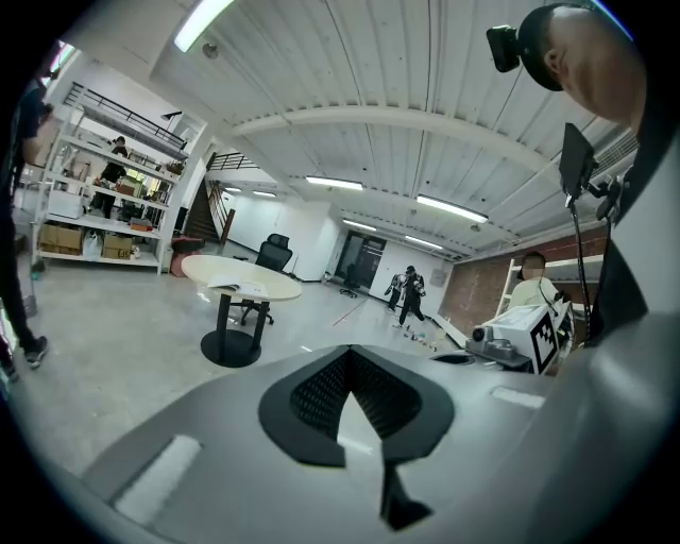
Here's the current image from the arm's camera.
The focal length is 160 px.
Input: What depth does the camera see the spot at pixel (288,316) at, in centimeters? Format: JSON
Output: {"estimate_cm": 239.5}
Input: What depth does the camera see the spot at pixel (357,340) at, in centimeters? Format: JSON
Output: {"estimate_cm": 240.1}
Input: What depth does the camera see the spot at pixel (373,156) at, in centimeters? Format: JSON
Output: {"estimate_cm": 224.8}
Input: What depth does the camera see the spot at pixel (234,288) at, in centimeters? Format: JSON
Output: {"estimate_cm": 76.9}
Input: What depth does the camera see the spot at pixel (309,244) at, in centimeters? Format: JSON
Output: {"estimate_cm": 507.7}
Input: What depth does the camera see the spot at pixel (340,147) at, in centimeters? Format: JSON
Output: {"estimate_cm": 224.8}
